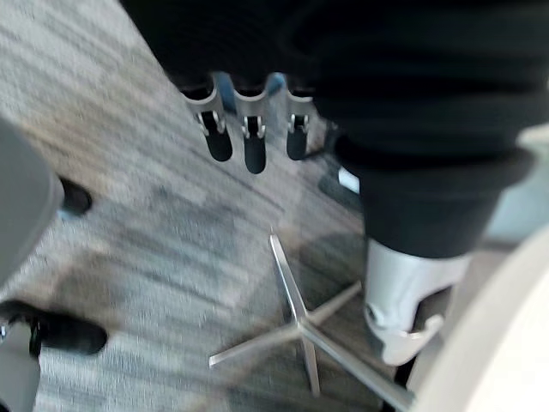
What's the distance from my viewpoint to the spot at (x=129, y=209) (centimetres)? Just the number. 52.0
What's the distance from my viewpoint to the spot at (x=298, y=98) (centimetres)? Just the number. 13.8
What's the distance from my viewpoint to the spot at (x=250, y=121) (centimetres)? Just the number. 15.5
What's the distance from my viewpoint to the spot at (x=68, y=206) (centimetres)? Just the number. 45.7
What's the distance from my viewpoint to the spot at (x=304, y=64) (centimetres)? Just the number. 5.9
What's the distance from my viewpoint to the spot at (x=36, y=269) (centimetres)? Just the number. 46.0
